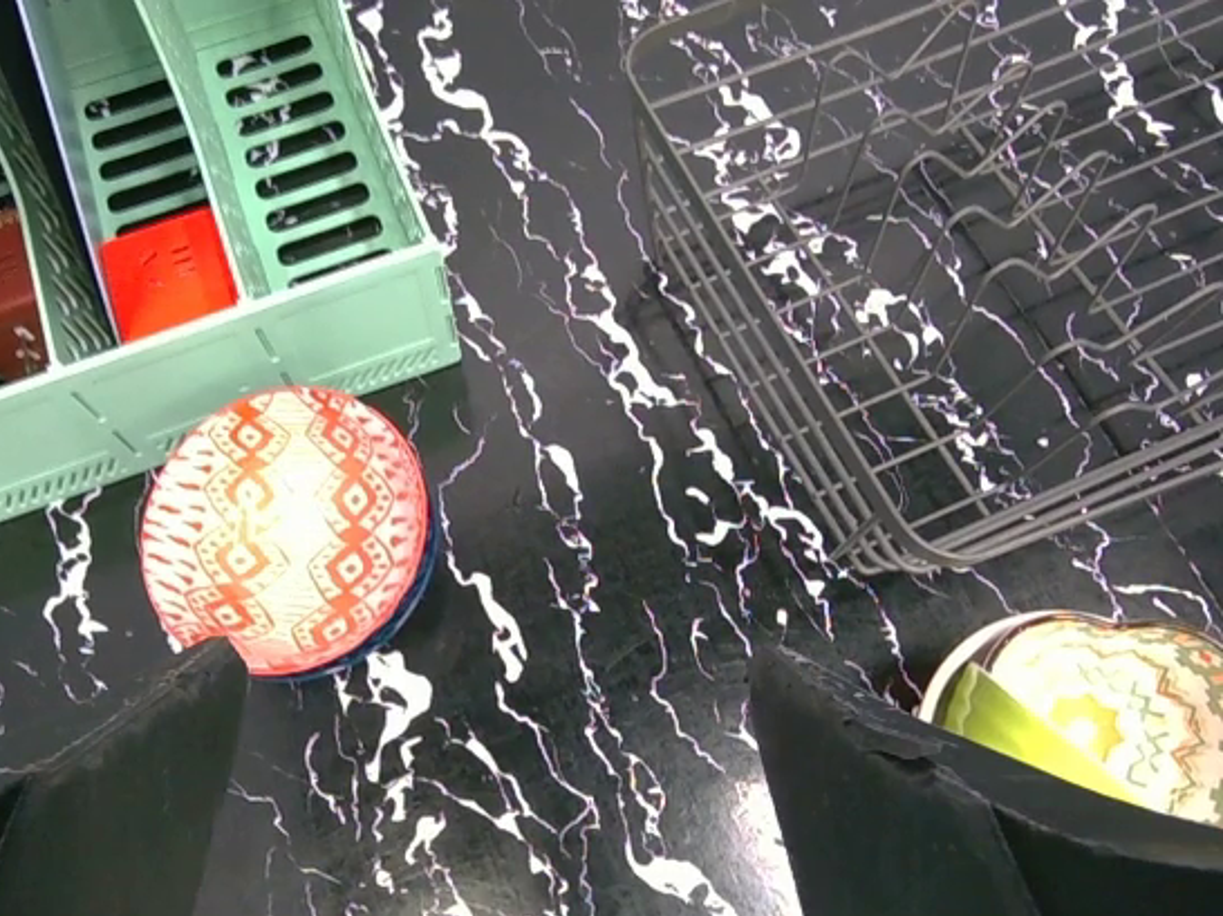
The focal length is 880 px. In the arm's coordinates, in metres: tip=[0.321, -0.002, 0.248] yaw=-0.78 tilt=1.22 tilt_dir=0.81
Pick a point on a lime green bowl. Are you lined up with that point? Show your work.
Lime green bowl: at (1022, 728)
Where the gripper would land if lowered straight down: (538, 782)
Offset right in the image ≈ 0.157 m
Offset up in the image ≈ 0.008 m
Image right, in the arm's axes = (cos(yaw), sin(yaw)) = (cos(-0.78), sin(-0.78)) = (0.711, -0.703)
Image up, in the arm's axes = (-sin(yaw), cos(yaw)) = (0.703, 0.711)
Move = offset right × image right + offset up × image up = 0.157 × (0.711, -0.703) + 0.008 × (0.703, 0.711) = (0.117, -0.105) m
Goal = tip + move = (0.321, -0.002) + (0.117, -0.105) = (0.438, -0.107) m
Length of the move = √(0.117² + (-0.105)²) = 0.157 m
Lined up (within 0.02 m)? 0.157 ≥ 0.02, so no
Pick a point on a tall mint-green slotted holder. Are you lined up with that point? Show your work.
Tall mint-green slotted holder: at (126, 399)
Where the gripper would land if lowered straight down: (538, 782)
Offset right in the image ≈ -0.176 m
Offset up in the image ≈ 0.154 m
Image right, in the arm's axes = (cos(yaw), sin(yaw)) = (cos(-0.78), sin(-0.78)) = (0.711, -0.703)
Image up, in the arm's axes = (-sin(yaw), cos(yaw)) = (0.703, 0.711)
Move = offset right × image right + offset up × image up = -0.176 × (0.711, -0.703) + 0.154 × (0.703, 0.711) = (-0.017, 0.233) m
Goal = tip + move = (0.321, -0.002) + (-0.017, 0.233) = (0.304, 0.231) m
Length of the move = √((-0.017)² + 0.233²) = 0.234 m
Lined up (within 0.02 m)? 0.234 ≥ 0.02, so no
